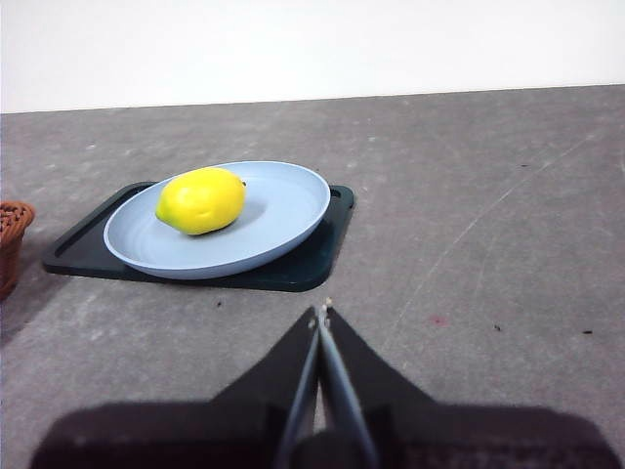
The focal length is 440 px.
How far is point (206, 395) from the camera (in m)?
0.26
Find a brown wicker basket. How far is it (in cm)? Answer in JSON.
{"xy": [16, 214], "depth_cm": 35.1}
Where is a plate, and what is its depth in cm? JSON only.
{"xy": [287, 195], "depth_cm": 43.5}
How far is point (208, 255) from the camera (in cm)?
36.8
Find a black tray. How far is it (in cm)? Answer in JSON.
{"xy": [79, 253], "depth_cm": 39.8}
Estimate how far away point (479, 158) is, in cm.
49.2
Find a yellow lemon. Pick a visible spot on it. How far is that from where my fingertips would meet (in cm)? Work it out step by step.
Where the fingertips would meet: pixel (323, 339), depth: about 12.3 cm
Yellow lemon: pixel (200, 200), depth: about 36.2 cm
Ahead = object depth - fingertip depth = 36.2 - 12.3 = 23.9 cm
Right of the fingertips: about -9.9 cm
Down from the fingertips: about -5.6 cm
Straight-line distance = sqrt(ahead^2 + right^2 + down^2) = sqrt(23.9^2 + (-9.9)^2 + (-5.6)^2) = 26.5 cm
